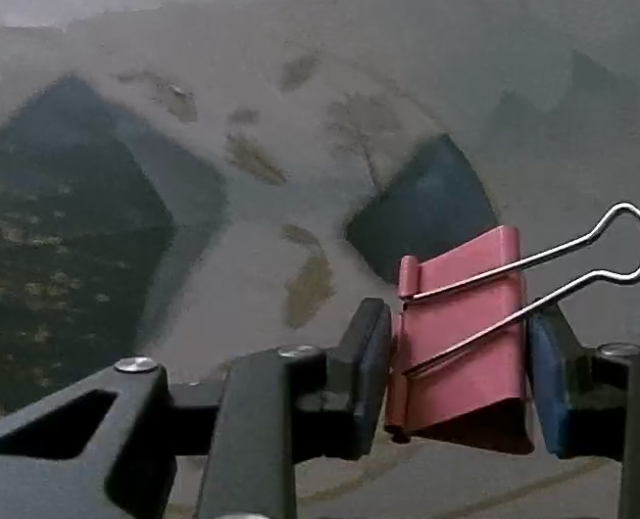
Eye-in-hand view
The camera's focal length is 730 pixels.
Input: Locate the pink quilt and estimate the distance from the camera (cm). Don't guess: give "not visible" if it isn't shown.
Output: not visible
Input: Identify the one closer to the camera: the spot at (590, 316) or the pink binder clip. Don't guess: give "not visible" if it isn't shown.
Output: The pink binder clip, I think.
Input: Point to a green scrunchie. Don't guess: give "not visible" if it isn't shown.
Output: not visible
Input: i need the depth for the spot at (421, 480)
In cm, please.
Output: Approximately 25.9 cm.
